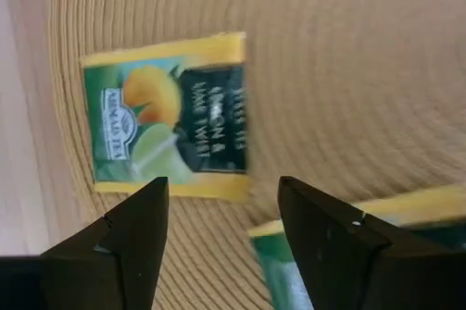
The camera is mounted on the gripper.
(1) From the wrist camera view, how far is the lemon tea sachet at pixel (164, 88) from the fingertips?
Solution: about 5.5 centimeters
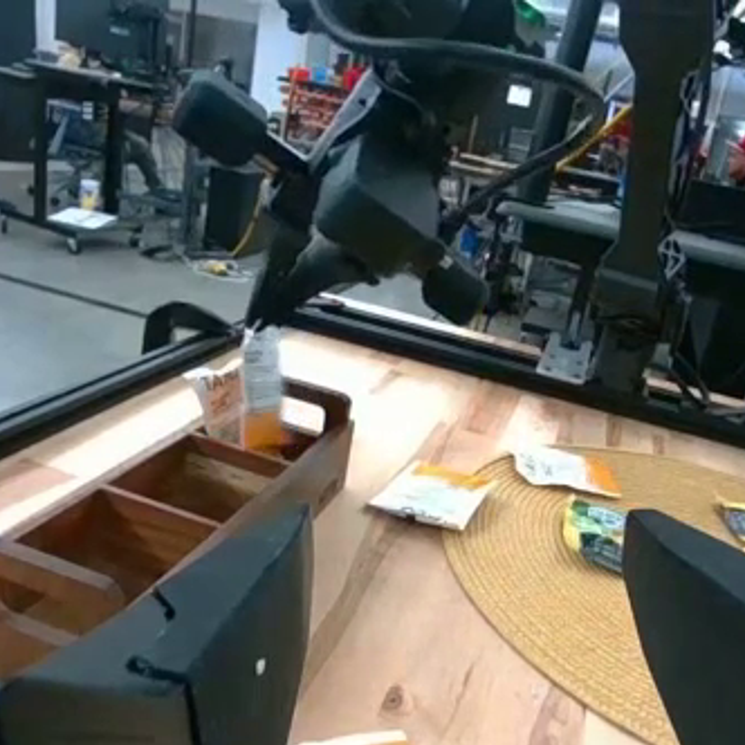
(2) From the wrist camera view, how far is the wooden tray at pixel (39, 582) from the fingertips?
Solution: about 24.2 centimeters
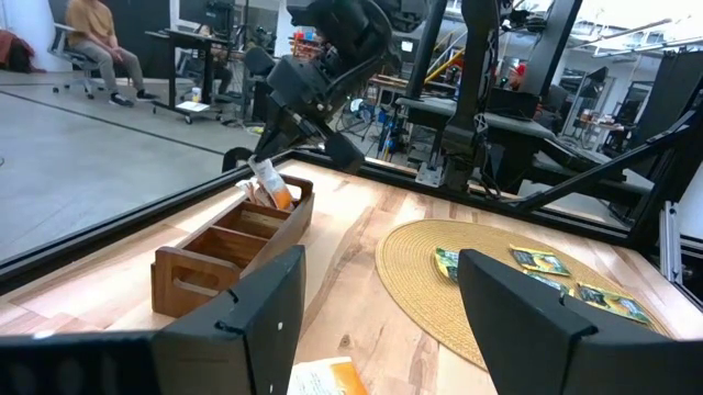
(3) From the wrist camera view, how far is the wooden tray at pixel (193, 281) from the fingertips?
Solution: about 30.6 centimeters
